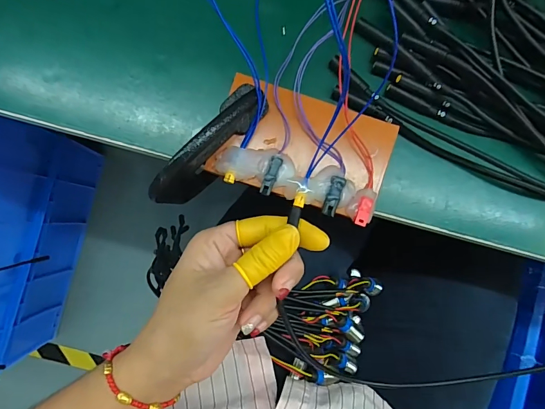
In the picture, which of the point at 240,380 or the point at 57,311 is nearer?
the point at 240,380

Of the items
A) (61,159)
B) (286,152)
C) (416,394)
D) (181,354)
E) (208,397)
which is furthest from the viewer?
(61,159)

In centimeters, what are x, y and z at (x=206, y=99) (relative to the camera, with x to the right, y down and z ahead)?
(-4.7, -7.4, 26.2)

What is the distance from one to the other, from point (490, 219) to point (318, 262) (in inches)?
6.55

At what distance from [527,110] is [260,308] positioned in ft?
0.736

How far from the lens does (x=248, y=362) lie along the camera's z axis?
0.359 metres

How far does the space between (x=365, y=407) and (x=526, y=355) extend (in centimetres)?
34.4

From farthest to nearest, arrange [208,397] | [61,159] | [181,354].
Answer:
[61,159], [208,397], [181,354]

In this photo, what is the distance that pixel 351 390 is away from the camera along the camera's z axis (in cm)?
36.1

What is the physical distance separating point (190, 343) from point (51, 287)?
0.792 metres

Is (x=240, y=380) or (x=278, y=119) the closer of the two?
(x=278, y=119)

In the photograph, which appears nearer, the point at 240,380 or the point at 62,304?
the point at 240,380

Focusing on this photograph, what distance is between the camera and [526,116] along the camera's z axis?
0.839ft

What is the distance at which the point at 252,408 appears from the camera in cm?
32.0

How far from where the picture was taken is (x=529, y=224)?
272 millimetres

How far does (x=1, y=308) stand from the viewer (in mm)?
703

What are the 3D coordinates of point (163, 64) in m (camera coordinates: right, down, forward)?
(-0.078, -0.100, 0.265)

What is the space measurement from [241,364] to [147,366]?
14.7 cm

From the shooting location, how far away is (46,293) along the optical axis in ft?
2.740

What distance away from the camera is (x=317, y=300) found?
0.385 meters

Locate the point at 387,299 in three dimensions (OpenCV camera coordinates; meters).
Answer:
(0.135, 0.112, 0.433)

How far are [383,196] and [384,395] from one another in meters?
0.230

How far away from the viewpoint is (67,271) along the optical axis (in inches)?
36.08
